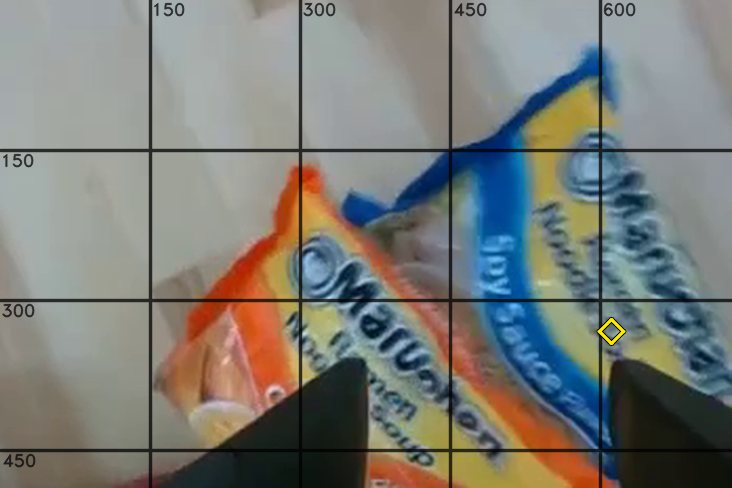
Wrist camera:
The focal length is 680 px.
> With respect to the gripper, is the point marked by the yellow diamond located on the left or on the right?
right
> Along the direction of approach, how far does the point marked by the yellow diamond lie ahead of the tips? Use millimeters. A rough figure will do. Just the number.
94
